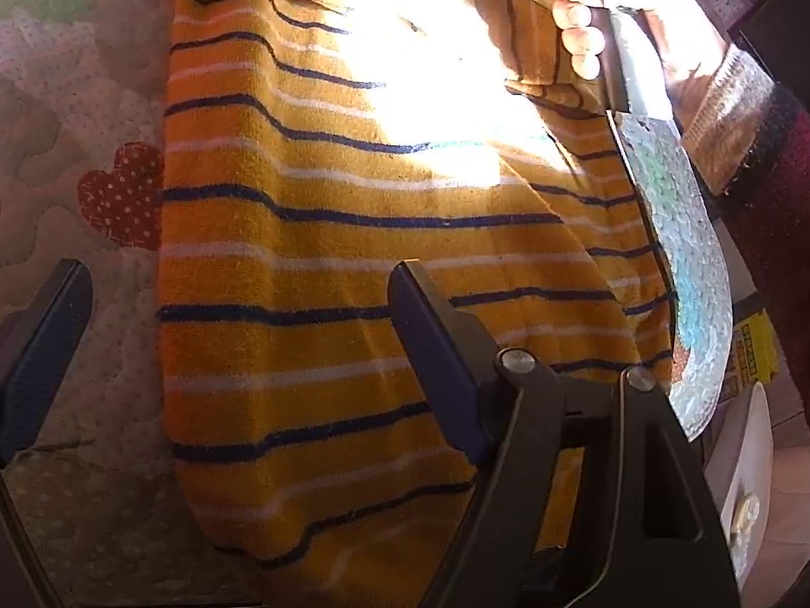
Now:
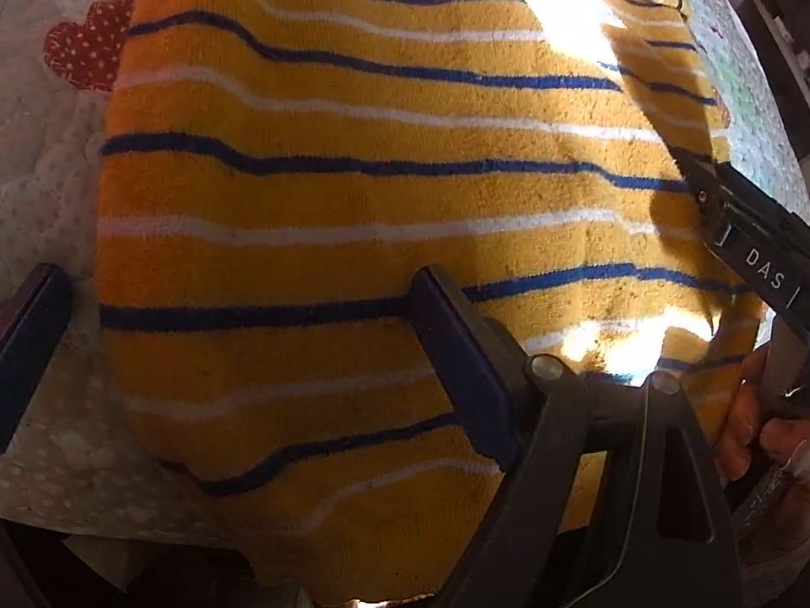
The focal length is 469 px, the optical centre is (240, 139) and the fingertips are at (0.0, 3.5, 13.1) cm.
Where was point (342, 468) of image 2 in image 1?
[353, 530]
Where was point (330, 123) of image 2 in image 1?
[334, 278]
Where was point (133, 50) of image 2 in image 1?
[172, 215]
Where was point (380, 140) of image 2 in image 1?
[372, 288]
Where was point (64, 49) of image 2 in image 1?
[98, 201]
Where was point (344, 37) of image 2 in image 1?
[340, 193]
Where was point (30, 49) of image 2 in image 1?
[65, 198]
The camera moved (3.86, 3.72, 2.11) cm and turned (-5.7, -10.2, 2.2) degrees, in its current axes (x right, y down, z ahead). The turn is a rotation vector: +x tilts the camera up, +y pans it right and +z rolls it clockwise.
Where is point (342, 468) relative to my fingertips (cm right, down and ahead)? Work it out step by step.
Match in image 1: (353, 530)
Lens distortion: too large to triangulate
Estimated depth ≈ 10.0 cm
Right of the camera ≈ 2.7 cm
Down from the camera ≈ 8.7 cm
From the fingertips = (right, down, depth) - fingertips = (2.7, 8.7, 10.0) - (0.0, 3.5, 13.1) = (2.7, 5.2, -3.1) cm
Between the fingers? no
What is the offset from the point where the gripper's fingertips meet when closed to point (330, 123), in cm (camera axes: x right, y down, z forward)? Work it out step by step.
Match in image 1: (334, 278)
Lens distortion: small
Corrected for the turn = (334, 278) rotated by (5.7, 10.2, -2.2) degrees = (426, 229)
Parallax in y = 229 - 123 = 106 px
Pixels from centre = 229 - 139 = 90 px
Depth = (focal length * move down - pixels from centre * move ahead) / parallax = (469 * 3.72 - 90 * 2.11) / 106 = (1744.68 - 189.9) / 106 = 1554.78 / 106 = 14.7 cm
Right of the camera = (x - centre x) * depth / focal length = (330 - 240) * 14.7 / 469 = 2.8 cm
Down from the camera = (y - centre y) * depth / focal length = (123 - 139) * 14.7 / 469 = -0.5 cm
From the fingertips = (right, down, depth) - fingertips = (2.8, -0.5, 14.7) - (0.0, 3.5, 13.1) = (2.8, -4.0, 1.6) cm
Between the fingers? no
